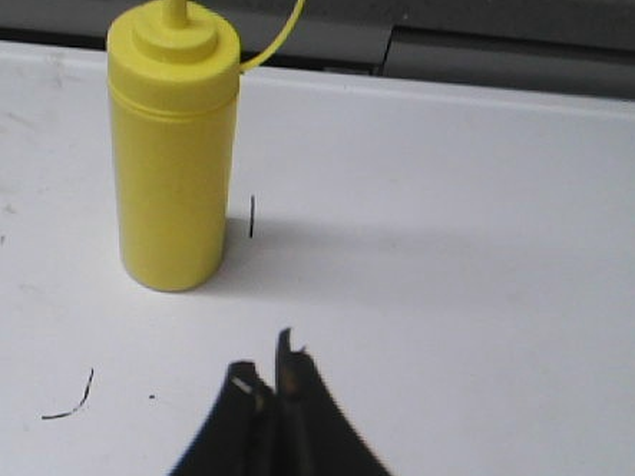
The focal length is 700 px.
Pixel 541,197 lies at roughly 52.7cm from the camera.
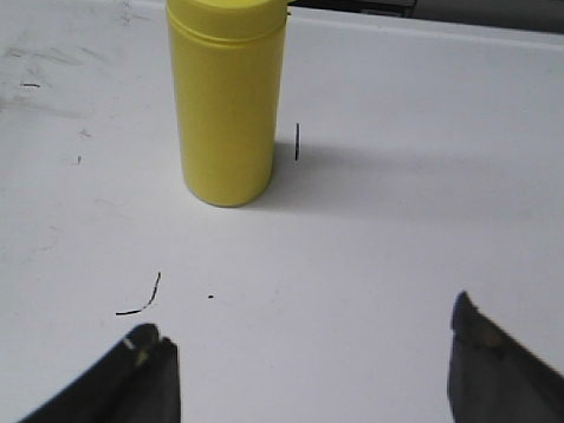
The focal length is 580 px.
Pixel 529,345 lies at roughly 36.3cm from the camera.
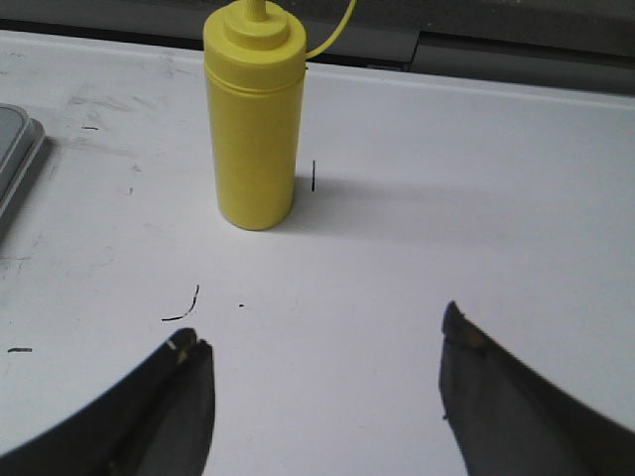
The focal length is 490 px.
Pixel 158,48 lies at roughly 52.8cm from the camera.
